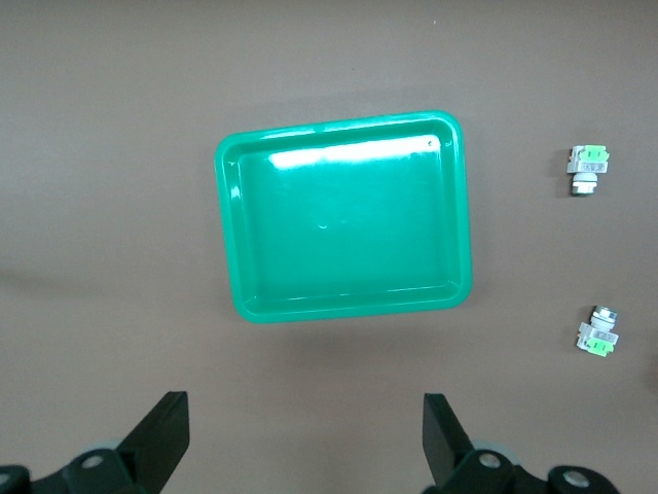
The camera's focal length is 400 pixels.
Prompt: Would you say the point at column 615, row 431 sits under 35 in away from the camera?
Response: Yes.

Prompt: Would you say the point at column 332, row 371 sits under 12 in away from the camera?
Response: No.

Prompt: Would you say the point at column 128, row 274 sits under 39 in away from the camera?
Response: Yes.

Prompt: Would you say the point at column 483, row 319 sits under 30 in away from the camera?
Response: Yes.

